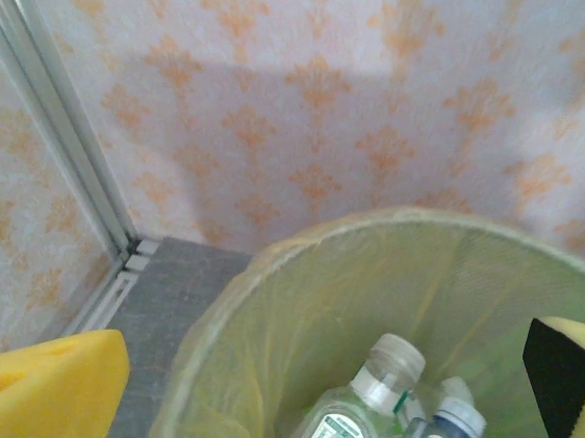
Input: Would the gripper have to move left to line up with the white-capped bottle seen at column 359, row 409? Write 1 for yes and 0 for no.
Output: 0
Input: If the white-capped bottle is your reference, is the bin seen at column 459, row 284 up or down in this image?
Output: Up
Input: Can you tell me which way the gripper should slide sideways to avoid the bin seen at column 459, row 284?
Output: Left
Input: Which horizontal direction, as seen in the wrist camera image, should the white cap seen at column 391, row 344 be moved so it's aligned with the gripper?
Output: Left
